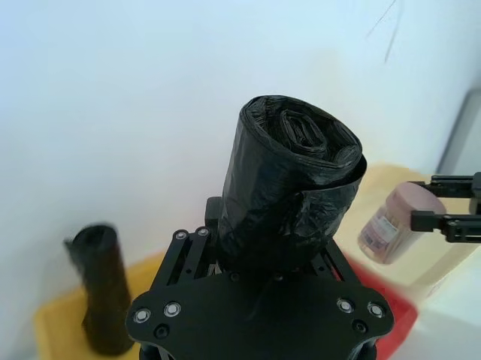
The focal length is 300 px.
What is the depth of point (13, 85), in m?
0.227
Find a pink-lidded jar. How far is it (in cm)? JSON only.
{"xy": [386, 236], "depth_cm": 27.3}
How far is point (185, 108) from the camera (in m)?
0.337
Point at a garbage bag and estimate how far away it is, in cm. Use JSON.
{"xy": [297, 164], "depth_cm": 9.1}
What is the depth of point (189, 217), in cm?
40.0
